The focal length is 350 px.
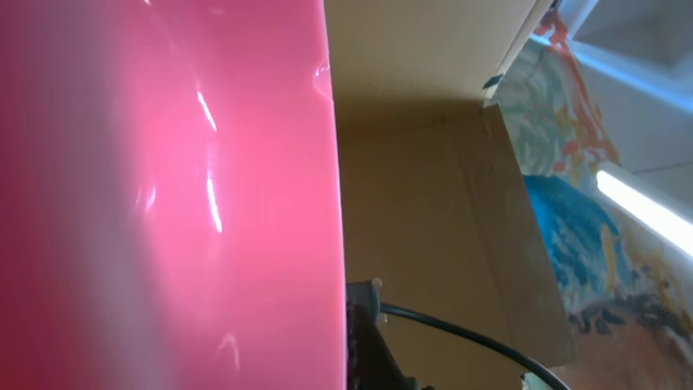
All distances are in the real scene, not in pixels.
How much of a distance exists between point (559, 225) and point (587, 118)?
844 mm

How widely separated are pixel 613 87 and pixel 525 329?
2659mm

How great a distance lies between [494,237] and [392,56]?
1.685 ft

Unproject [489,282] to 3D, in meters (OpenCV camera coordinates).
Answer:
(0.347, 0.210, 0.854)

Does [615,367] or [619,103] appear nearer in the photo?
[615,367]

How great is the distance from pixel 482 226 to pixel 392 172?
26.6 cm

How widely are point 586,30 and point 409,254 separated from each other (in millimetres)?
2870

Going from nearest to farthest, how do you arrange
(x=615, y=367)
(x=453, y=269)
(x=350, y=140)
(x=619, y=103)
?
(x=453, y=269) < (x=350, y=140) < (x=615, y=367) < (x=619, y=103)

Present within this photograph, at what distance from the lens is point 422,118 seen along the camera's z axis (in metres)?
0.922

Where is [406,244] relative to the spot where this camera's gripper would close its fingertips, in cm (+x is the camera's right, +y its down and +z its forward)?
(15.0, 8.8, 79.4)

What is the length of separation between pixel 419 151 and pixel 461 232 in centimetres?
23.8

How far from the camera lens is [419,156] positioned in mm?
936

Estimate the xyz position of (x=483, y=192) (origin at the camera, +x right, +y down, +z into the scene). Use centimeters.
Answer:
(35.0, -0.9, 90.4)

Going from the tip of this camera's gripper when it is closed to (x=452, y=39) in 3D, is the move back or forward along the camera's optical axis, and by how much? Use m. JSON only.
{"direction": "forward", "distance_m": 0.539}

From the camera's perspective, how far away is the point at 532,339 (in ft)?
2.676

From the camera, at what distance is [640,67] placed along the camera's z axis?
8.585 ft

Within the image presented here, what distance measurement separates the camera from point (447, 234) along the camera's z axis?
0.889 m

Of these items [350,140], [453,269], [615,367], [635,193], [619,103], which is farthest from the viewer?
[619,103]

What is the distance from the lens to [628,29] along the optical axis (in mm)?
2663

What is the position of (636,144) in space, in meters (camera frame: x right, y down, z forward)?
(2.112, -0.375, 2.543)

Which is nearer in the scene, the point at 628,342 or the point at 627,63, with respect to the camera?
the point at 628,342

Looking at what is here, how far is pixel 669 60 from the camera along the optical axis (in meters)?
2.597

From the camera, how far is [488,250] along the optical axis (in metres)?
0.872

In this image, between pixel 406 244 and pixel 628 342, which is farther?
pixel 628 342

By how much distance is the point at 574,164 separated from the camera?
102.06 inches

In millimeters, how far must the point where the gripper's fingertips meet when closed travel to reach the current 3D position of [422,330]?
820

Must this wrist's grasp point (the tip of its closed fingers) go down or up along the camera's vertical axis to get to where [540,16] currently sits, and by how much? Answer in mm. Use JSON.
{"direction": "up", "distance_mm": 356}
